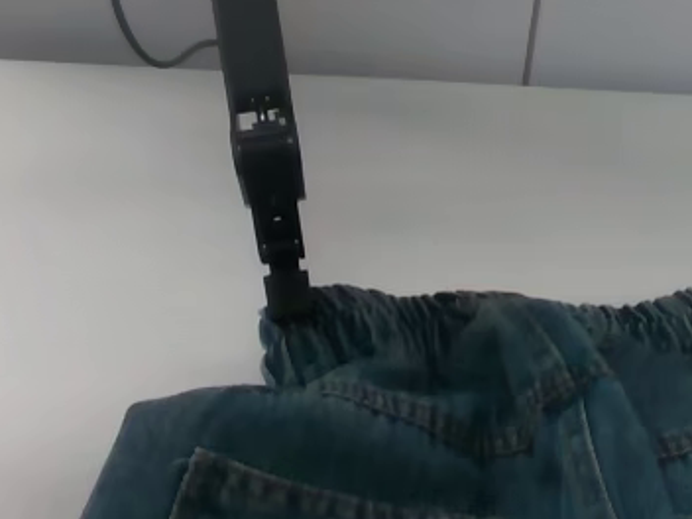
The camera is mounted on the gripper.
| camera-to-waistband seen at (x=553, y=315) distance | 48.1 centimetres |
| camera-to-spot at pixel (x=392, y=305) distance | 51.0 centimetres |
| camera-to-spot at pixel (x=99, y=230) distance | 58.7 centimetres |
| camera-to-spot at pixel (x=565, y=282) distance | 57.1 centimetres |
| camera-to-spot at pixel (x=183, y=266) distance | 56.1 centimetres |
| camera-to-spot at pixel (x=26, y=311) distance | 52.1 centimetres |
